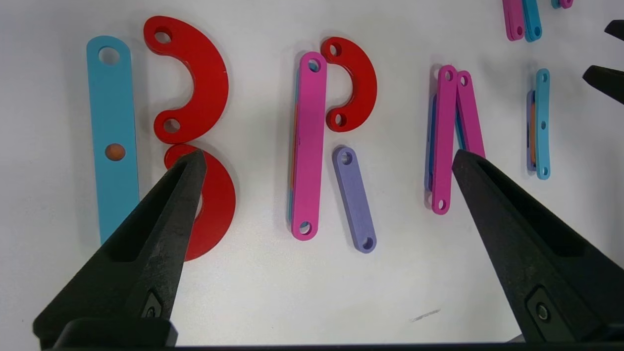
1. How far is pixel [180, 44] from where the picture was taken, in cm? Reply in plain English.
About 18.2cm from the camera.
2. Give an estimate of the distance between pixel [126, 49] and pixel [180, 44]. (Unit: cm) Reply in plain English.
Straight line: 2.9cm.
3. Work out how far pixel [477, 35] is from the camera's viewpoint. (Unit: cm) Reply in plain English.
The depth is 30.7cm.
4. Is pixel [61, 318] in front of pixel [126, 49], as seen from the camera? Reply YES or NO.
YES
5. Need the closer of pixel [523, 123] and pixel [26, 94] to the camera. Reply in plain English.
Pixel [26, 94], it seems.
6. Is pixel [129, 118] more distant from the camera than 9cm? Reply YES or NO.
YES
